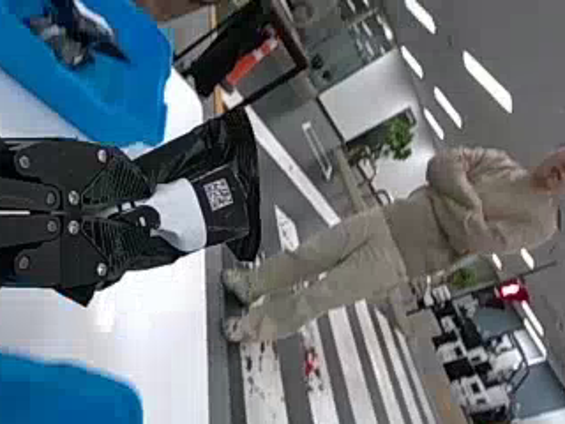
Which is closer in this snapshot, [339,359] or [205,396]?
[205,396]

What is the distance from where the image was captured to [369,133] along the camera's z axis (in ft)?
23.423

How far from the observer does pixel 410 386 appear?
5.086 m

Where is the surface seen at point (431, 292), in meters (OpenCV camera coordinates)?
(2.603, 1.406, 6.799)

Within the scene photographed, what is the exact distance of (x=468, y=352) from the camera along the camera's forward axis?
6.232m

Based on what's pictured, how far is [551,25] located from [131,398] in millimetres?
4150

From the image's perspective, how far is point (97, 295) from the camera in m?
0.403

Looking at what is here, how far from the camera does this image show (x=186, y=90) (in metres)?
0.884

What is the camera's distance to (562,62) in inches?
131.63

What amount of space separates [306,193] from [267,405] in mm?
3105

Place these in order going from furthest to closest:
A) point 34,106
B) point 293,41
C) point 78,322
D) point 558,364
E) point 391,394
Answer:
point 558,364, point 391,394, point 293,41, point 34,106, point 78,322

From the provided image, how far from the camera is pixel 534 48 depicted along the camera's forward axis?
3602 mm

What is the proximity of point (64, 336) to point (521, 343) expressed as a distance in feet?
22.915

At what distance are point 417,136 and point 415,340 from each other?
358.6 cm

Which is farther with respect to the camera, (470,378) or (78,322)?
(470,378)

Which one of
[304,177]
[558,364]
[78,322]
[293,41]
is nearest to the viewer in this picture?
[78,322]

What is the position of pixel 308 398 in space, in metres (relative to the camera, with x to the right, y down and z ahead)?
(0.161, 1.193, 2.456)

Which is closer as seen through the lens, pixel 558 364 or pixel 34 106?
pixel 34 106

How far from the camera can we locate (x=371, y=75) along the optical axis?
22.311 feet

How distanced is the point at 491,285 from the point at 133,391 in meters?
7.179

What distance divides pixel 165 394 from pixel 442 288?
7.073 metres

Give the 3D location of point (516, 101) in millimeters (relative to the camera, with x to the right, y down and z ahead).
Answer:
(2608, -1236, 4342)

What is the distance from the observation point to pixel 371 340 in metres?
4.446
